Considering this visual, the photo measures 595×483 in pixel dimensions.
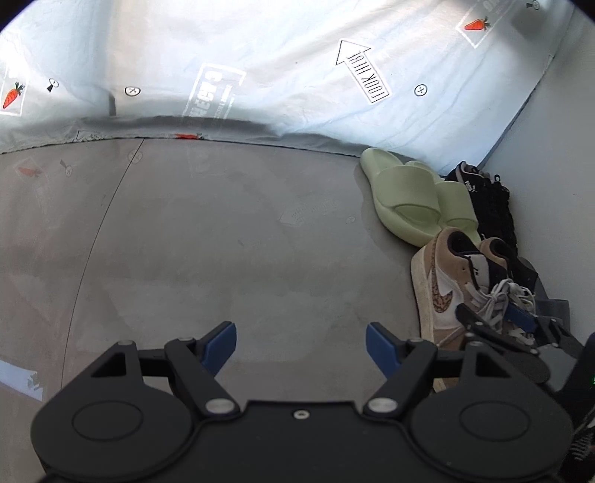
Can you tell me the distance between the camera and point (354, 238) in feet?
1.257

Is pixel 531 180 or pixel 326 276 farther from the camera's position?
pixel 531 180

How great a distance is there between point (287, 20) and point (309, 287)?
1.307ft

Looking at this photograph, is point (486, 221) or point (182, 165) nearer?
point (182, 165)

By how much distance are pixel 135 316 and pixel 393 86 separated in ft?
1.725

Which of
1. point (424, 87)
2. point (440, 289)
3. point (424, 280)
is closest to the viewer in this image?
point (440, 289)

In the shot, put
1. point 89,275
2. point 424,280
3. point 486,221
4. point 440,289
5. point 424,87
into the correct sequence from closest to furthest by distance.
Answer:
point 89,275
point 440,289
point 424,280
point 424,87
point 486,221

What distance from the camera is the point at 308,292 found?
0.308 m

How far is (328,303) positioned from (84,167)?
41.3cm

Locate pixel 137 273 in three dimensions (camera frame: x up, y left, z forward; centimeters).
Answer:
(-1.6, 17.3, 25.7)

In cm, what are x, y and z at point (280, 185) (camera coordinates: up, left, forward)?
(10.9, 3.2, 40.6)

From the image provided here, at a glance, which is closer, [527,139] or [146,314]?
[146,314]

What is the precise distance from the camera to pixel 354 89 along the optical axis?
42.3cm

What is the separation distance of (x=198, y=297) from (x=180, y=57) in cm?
38.0

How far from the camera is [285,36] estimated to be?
335 millimetres

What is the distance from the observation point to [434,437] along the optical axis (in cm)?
4.6

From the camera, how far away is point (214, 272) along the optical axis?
287mm

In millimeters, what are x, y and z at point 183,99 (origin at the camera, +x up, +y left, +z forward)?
(282, 208, 402)

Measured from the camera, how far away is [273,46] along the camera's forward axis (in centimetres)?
35.0

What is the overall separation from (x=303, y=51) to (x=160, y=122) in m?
0.276

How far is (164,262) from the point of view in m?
0.275

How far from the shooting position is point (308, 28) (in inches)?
12.77

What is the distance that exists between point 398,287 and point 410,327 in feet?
0.189
